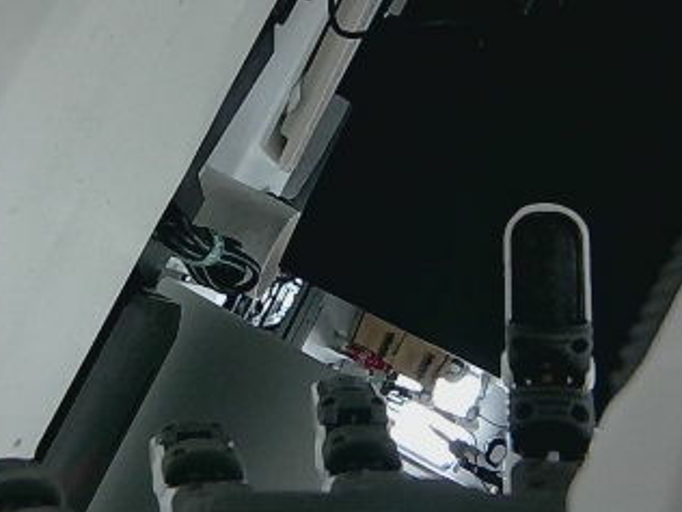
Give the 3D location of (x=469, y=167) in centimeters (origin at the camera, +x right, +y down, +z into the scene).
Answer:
(9.1, -6.3, 71.8)

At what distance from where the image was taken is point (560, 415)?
21.4 centimetres

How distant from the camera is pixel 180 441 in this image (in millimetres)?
212

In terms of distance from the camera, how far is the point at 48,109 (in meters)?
0.31

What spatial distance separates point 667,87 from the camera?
0.70 m

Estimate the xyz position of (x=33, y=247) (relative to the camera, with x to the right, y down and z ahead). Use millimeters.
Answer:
(-111, -3, 356)

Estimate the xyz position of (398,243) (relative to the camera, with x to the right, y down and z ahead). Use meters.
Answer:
(0.041, -0.010, 0.729)

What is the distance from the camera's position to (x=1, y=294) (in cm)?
34.9

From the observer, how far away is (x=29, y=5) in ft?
0.89

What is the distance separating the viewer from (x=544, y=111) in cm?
71.2

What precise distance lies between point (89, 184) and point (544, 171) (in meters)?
0.41

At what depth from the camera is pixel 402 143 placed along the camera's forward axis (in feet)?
2.39

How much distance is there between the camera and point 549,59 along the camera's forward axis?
718 millimetres

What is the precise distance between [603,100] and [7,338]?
1.563ft
